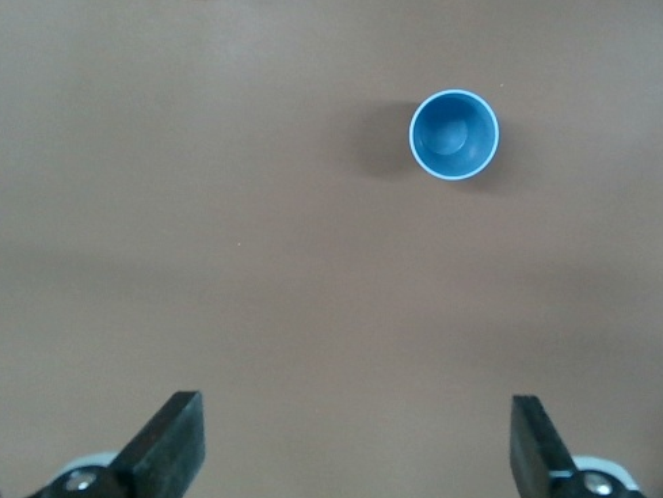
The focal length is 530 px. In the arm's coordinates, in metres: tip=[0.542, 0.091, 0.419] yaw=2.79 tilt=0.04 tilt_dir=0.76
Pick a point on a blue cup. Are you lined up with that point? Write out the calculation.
Blue cup: at (454, 125)
Spot straight below the gripper: (390, 210)
Error right in the picture ≈ 0.070 m
Error up in the picture ≈ 0.093 m
Picture right, in the arm's axes = (cos(yaw), sin(yaw)) = (cos(2.79), sin(2.79)) = (-0.939, 0.344)
Picture up, in the arm's axes = (-sin(yaw), cos(yaw)) = (-0.344, -0.939)
Move = error right * picture right + error up * picture up = 0.070 * (-0.939, 0.344) + 0.093 * (-0.344, -0.939) = (-0.098, -0.063) m
New position = tip + move = (0.542, 0.091) + (-0.098, -0.063) = (0.444, 0.028) m
Length of the move = sqrt((-0.098)^2 + (-0.063)^2) = 0.117 m
Lined up (within 0.02 m)? 0.117 >= 0.02, so no
